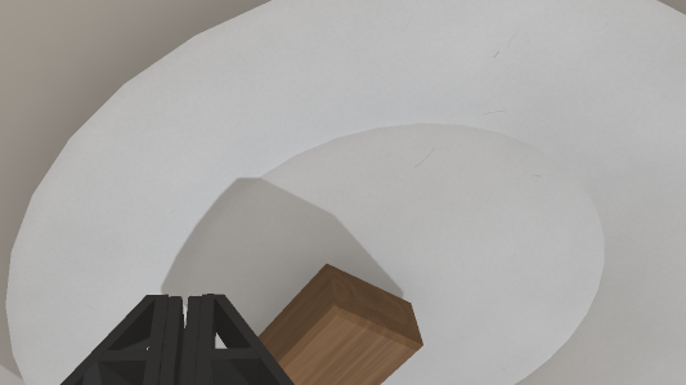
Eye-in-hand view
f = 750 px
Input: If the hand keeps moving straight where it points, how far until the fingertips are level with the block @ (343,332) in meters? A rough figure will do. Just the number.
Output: 0.04
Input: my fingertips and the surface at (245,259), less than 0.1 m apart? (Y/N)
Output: Y
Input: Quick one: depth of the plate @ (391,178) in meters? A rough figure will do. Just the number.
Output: 0.18
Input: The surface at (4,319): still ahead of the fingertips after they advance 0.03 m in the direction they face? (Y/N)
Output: Y
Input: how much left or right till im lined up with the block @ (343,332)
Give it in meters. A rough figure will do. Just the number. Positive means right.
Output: 0.03
